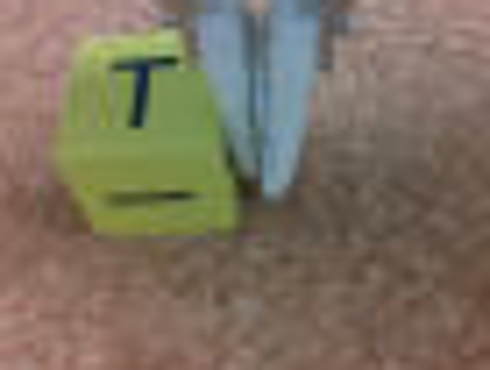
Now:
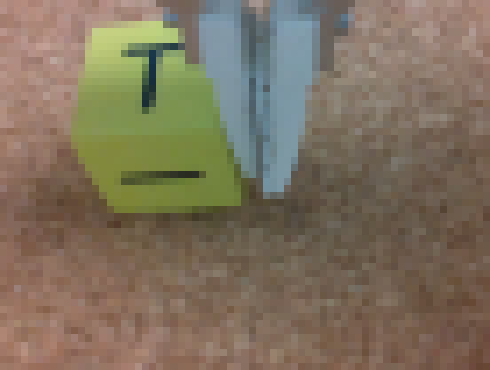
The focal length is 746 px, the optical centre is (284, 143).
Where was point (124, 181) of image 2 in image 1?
moved
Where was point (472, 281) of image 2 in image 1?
[188, 336]
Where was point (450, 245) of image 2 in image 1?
[175, 296]
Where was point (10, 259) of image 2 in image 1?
out of view
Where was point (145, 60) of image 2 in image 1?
moved
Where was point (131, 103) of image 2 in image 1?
moved
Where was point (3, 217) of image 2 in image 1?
out of view
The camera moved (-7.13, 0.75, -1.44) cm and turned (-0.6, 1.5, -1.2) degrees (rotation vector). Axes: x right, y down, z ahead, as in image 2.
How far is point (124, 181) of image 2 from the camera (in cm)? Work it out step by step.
Same point in image 1: it moved, so can't triangulate
Depth ≈ 19.3 cm
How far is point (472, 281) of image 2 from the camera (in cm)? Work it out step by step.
Same point in image 1: (188, 336)
Lens distortion: small
With the camera's turn undone = (188, 336) rotated by (0.6, -1.5, 1.2) degrees = (164, 326)
Shift in x = 164 − 472 = -308 px
Pixels from centre = 164 − 284 = -120 px
Depth = (focal length × move right − pixels from centre × move ahead) / shift = (746 × (-7.13) − (-120) × (-1.44)) / (-308) = (-5318.98 − 172.8) / (-308) = -5491.78 / (-308) = 17.8 cm
